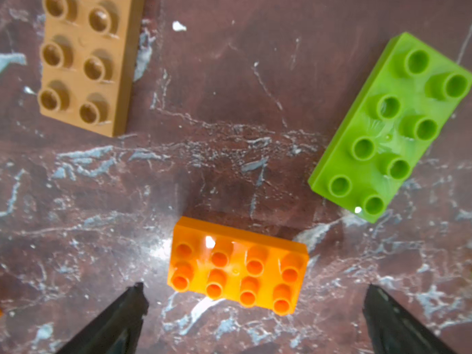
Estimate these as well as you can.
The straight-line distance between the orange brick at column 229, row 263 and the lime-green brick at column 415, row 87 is 0.098 m.
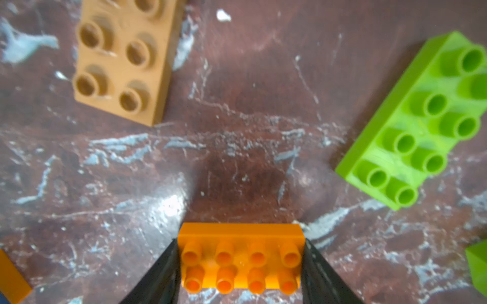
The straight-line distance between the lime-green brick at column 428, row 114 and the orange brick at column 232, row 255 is 0.097 m.
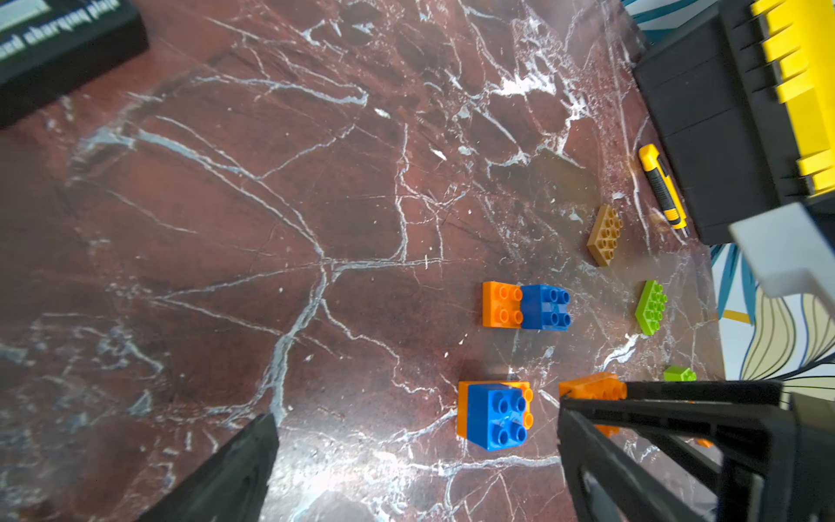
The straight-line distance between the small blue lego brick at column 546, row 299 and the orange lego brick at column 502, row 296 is 0.032 m.
